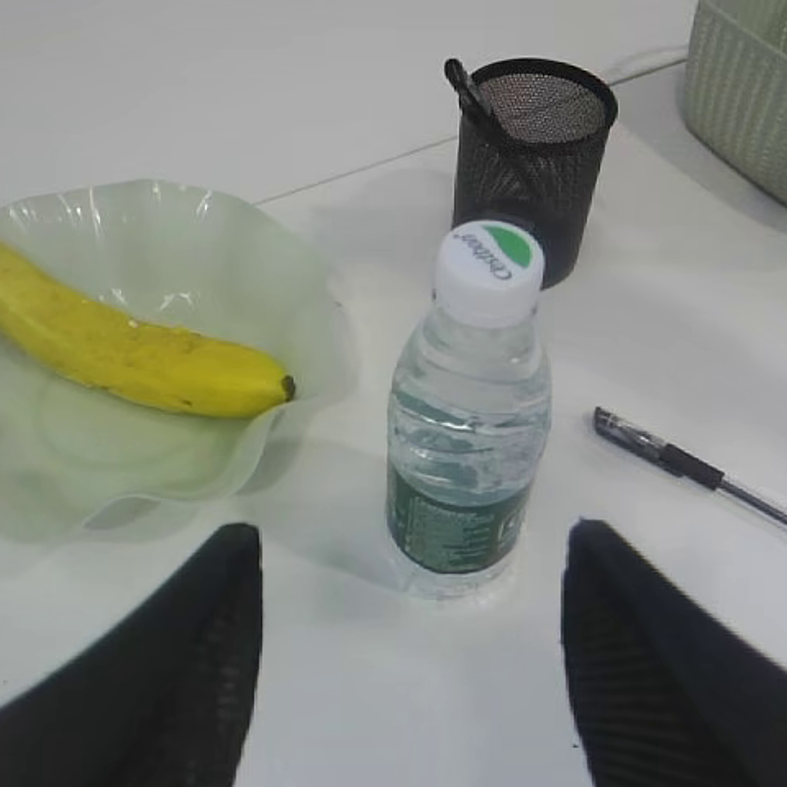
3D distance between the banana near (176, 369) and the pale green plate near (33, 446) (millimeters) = 84
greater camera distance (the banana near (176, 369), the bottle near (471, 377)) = banana
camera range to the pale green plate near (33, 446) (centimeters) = 40
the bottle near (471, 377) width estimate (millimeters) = 56
